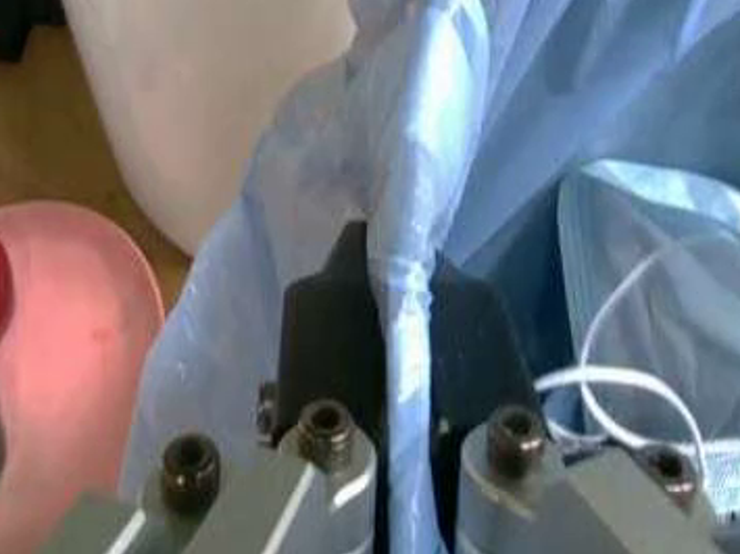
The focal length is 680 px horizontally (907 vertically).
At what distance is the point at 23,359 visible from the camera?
0.458m

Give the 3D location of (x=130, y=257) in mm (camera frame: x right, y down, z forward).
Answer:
(-173, -11, 475)

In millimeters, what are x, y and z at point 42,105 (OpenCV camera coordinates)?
(-276, -109, 547)

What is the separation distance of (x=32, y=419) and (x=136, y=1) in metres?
0.232

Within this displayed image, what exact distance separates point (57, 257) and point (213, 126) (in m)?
0.172

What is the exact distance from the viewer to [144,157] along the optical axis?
17.76 inches

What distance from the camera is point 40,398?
449mm

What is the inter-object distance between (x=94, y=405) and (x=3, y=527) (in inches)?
3.10

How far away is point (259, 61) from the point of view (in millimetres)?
352

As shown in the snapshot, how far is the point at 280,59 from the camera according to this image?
35.1 cm

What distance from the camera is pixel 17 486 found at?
42.4cm

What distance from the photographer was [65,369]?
458mm

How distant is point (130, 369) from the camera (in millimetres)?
460

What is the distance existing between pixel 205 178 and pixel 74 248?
0.127 meters

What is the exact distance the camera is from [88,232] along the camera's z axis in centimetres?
48.1

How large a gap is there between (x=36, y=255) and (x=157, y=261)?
87 millimetres

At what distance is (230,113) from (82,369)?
185mm

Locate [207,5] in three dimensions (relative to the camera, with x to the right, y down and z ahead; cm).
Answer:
(-8.2, -10.3, 33.3)
